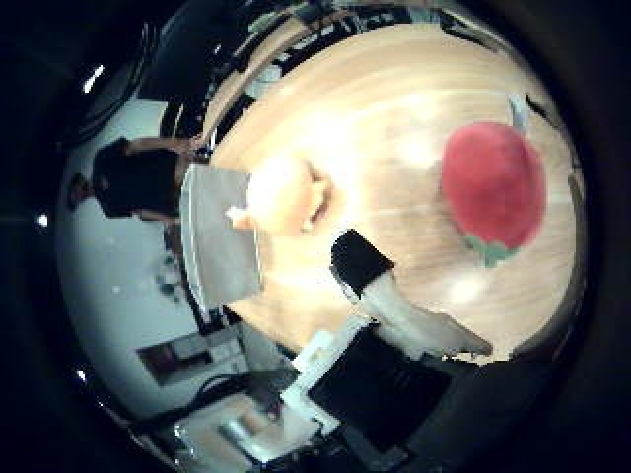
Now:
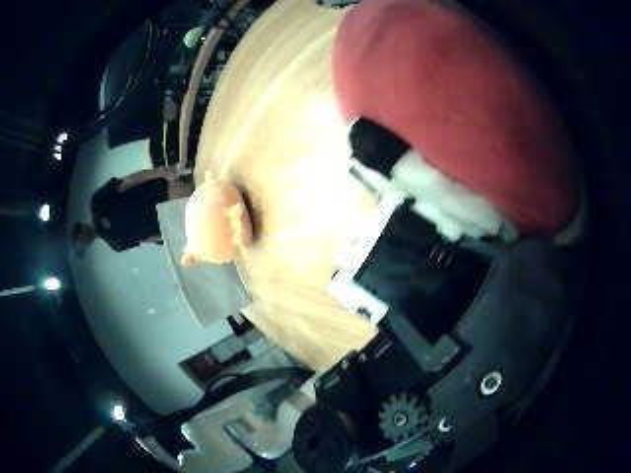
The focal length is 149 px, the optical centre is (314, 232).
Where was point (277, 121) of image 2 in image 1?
[371, 135]
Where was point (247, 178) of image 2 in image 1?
[319, 166]
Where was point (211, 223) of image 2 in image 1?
[296, 190]
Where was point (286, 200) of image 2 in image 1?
[367, 190]
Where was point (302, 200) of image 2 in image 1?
[383, 192]
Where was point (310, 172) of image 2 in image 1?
[395, 175]
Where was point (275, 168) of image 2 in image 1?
[360, 165]
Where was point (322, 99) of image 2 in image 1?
[412, 137]
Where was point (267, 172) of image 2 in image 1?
[349, 166]
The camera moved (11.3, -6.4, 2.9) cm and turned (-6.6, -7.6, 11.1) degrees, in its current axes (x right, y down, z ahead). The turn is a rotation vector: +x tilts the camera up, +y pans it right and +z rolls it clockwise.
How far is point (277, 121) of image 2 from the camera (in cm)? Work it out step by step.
Match in image 1: (371, 135)
Lens distortion: too large to triangulate
Depth by eye ~ 12.8 cm
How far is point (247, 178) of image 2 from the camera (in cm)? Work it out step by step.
Match in image 1: (319, 166)
Lens distortion: too large to triangulate
Depth by eye ~ 20.0 cm
